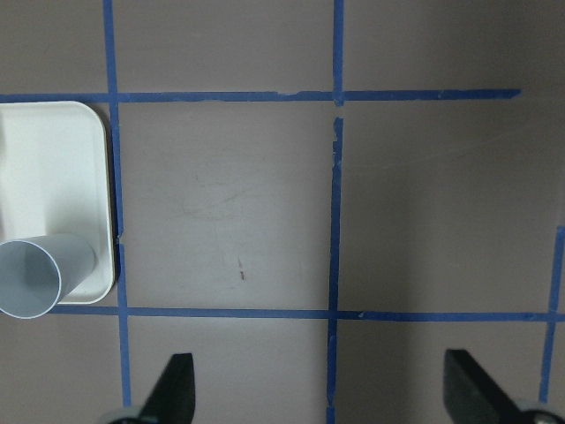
Q: Is it the case that the spot at (184, 389) lies farther from the camera than the spot at (435, 147)? (yes/no)
A: no
Q: Estimate the distance between the camera and the spot at (421, 336).
A: approx. 461 millimetres
Q: How far does the camera sit from the spot at (489, 249)?
A: approx. 443 millimetres
Q: How far from the camera would you say the spot at (409, 304) is?
A: approx. 456 millimetres
Q: Find out if the spot at (347, 334) is farther than 300 millimetres from the camera
(yes/no)
A: yes
Q: Estimate, in the real 3D scene, the distance from the spot at (184, 389) to the spot at (489, 249).
A: approx. 401 millimetres
